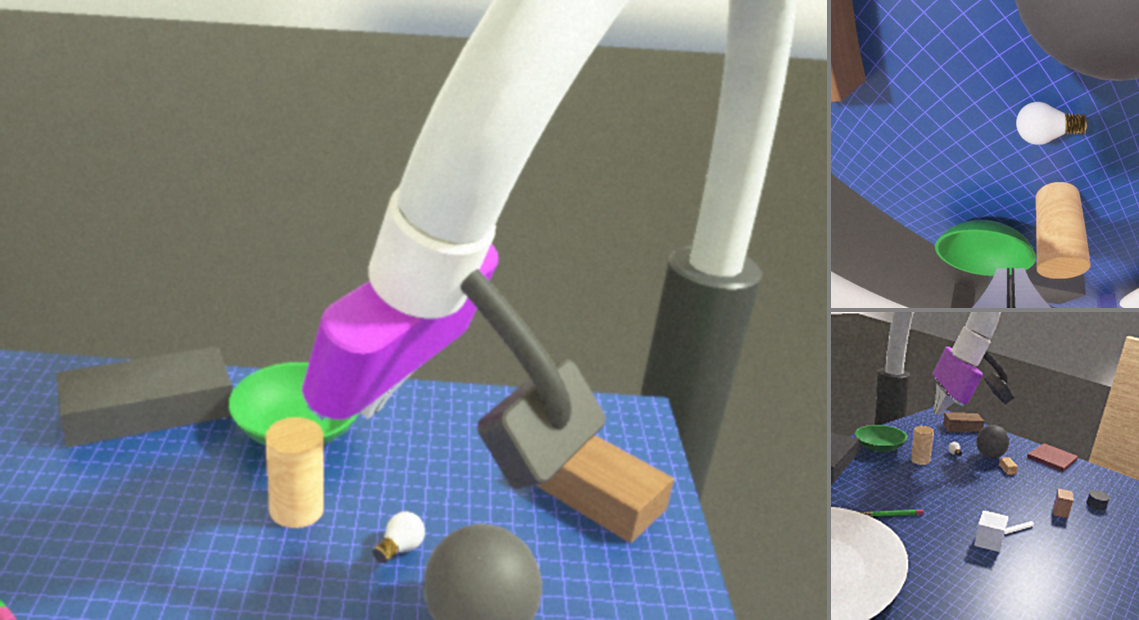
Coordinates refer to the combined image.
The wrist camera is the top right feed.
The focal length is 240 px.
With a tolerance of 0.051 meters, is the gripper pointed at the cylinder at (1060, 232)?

yes

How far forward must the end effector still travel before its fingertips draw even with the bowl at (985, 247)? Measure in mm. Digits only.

112

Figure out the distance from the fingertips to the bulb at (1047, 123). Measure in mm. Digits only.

78

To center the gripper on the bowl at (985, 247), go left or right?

left

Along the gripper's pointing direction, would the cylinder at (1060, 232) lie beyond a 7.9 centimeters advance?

no

